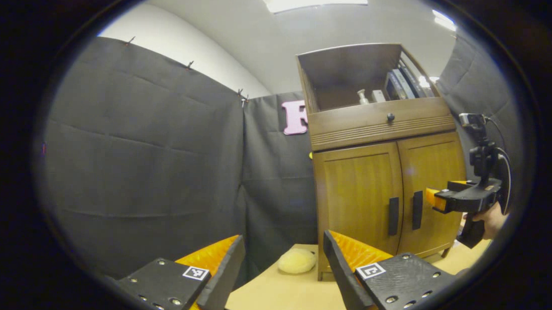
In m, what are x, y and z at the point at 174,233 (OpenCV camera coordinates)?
(-0.412, 0.353, 0.477)

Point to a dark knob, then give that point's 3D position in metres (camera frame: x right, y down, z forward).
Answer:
[390, 117], at (0.328, -0.123, 0.365)

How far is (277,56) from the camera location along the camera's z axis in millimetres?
881

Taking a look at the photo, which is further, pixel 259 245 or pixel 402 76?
pixel 259 245

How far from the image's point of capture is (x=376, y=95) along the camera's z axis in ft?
1.515

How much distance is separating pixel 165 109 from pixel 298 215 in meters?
0.878

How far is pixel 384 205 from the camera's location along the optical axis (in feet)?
1.106

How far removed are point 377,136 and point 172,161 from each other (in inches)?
28.62

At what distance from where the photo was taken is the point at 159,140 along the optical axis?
0.506m

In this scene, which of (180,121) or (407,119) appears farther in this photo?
(180,121)

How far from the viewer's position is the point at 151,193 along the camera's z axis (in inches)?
17.48

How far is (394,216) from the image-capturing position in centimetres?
30.9

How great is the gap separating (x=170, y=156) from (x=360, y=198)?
27.03 inches

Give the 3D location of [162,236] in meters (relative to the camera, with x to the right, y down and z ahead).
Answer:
(-0.437, 0.352, 0.425)

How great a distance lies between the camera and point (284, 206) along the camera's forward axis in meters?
0.846

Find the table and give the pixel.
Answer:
[292,298]

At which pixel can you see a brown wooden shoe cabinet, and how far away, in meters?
(357, 123), 0.426 meters

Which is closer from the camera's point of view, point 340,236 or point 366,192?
point 340,236

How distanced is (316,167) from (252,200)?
0.570 m
